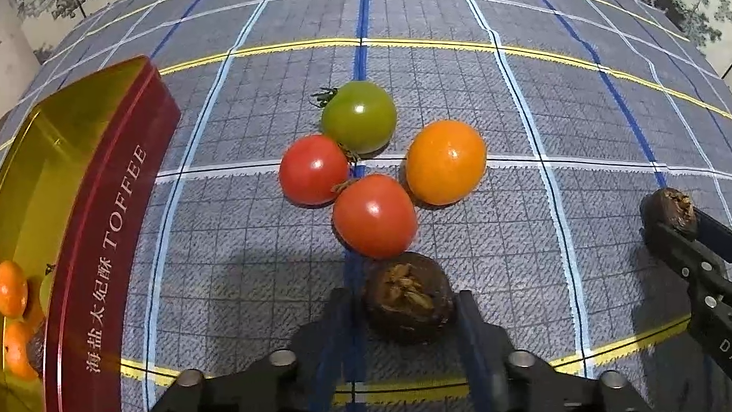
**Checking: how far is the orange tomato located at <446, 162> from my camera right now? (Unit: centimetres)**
12.9 cm.

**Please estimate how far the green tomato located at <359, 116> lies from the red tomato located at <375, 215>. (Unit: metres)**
0.048 m.

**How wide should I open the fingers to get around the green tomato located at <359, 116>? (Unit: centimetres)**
3.7 cm.

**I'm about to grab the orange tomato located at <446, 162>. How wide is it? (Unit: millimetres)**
36 mm.

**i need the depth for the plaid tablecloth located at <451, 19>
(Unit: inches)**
9.3 in.

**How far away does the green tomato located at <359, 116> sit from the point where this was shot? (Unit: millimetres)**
135 mm.

